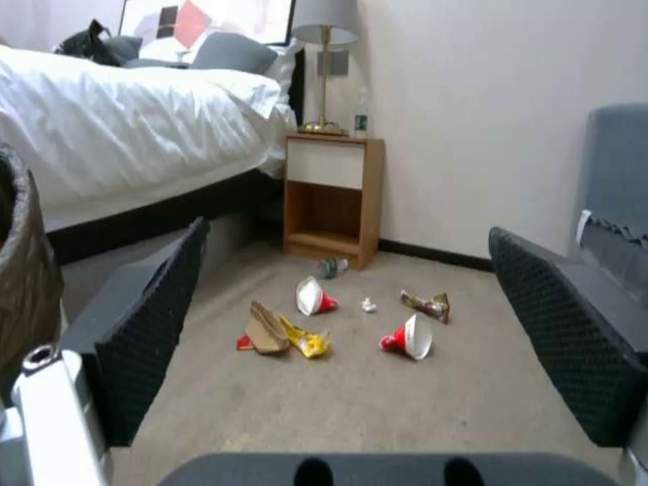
(1) Which one is closer to the lens, the spot at pixel (326, 232) or the spot at pixel (487, 371), in this image?
Solution: the spot at pixel (487, 371)
(2) Determine whether the spot at pixel (358, 107) is located at a distance greater than 0.9 meters from the camera.
Solution: yes
(3) What's the distance to the spot at pixel (3, 102) from the camera position (metres)?
Solution: ~0.60 meters
